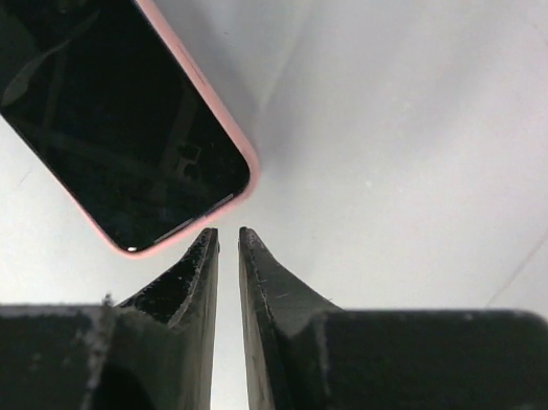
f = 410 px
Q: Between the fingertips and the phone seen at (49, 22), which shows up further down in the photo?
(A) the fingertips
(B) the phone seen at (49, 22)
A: (A) the fingertips
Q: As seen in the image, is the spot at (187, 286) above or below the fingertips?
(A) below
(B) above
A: (A) below
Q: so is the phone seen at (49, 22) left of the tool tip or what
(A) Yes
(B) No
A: (A) Yes
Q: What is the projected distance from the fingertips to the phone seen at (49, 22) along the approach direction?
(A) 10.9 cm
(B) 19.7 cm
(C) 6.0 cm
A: (C) 6.0 cm
